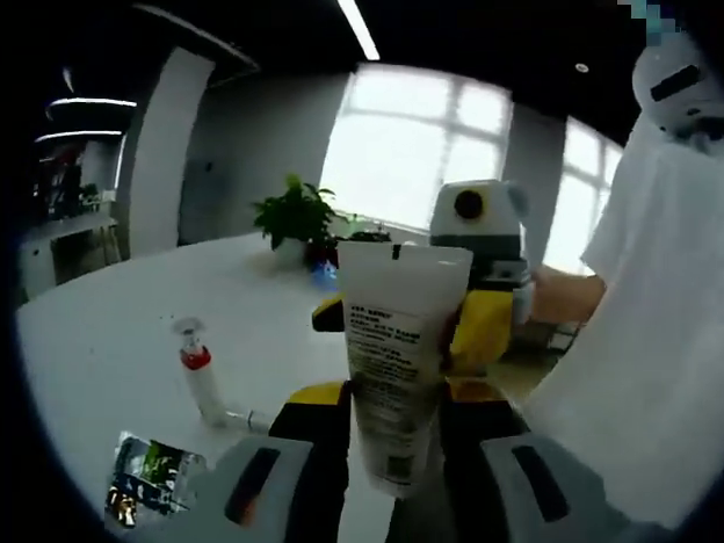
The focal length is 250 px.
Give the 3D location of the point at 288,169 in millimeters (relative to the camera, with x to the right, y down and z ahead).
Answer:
(-787, -1052, 2337)

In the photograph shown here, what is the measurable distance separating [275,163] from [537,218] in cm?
268.6

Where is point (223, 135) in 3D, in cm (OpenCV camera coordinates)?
(-178.6, -169.2, 237.6)

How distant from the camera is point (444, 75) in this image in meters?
1.767

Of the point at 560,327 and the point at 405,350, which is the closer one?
the point at 405,350

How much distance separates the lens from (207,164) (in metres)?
2.486

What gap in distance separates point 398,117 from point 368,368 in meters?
2.468

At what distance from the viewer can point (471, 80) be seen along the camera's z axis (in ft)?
5.585

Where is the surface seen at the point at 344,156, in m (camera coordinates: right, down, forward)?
(-0.197, -1.134, 2.237)

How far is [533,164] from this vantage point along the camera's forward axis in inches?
67.14

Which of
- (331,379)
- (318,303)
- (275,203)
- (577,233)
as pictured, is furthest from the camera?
(577,233)

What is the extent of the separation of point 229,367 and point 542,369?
8.056 feet

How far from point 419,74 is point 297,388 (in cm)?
269.6

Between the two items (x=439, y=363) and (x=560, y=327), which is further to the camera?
(x=560, y=327)

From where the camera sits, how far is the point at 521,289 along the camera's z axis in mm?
114

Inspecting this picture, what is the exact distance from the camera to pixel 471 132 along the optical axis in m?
1.871

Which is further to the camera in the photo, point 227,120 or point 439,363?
point 227,120

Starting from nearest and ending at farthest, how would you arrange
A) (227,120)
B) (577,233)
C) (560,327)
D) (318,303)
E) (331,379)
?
1. (331,379)
2. (318,303)
3. (577,233)
4. (560,327)
5. (227,120)

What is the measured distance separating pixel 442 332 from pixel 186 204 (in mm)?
3694

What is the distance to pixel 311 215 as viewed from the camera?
0.977 m

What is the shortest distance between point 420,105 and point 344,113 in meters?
0.768

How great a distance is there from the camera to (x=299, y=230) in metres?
0.963

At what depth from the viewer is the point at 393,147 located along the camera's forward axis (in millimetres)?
2104
